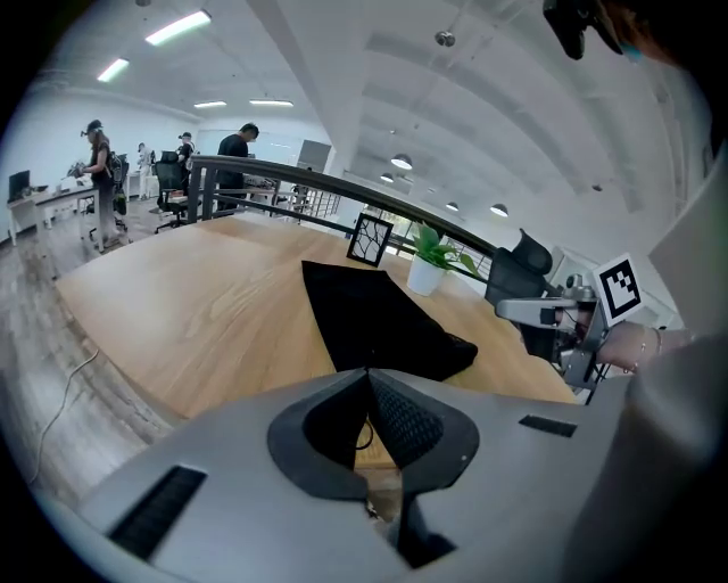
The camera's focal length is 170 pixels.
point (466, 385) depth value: 22.6 centimetres
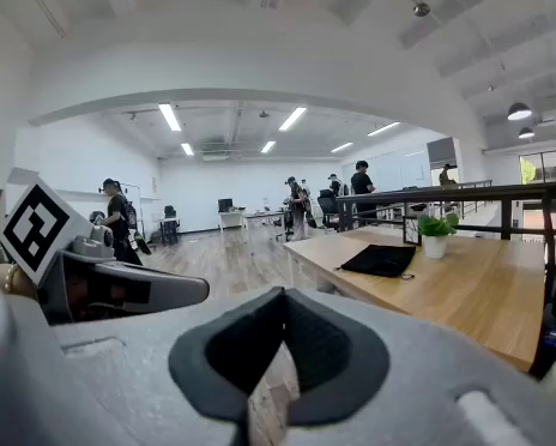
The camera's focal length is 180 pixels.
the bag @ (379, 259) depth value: 72.6 centimetres
